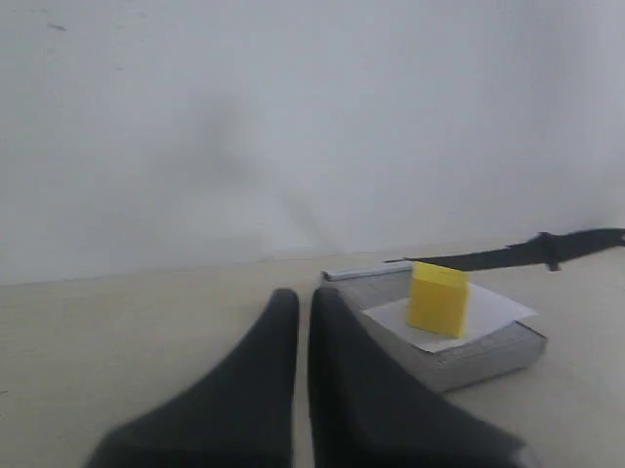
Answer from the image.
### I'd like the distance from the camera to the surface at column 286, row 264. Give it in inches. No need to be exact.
31

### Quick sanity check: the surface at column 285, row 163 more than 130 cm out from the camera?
no

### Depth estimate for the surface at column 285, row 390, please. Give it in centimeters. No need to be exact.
7

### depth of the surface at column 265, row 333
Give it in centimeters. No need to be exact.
9

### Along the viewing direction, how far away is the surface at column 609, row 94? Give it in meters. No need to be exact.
1.13

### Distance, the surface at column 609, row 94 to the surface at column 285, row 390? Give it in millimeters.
1307

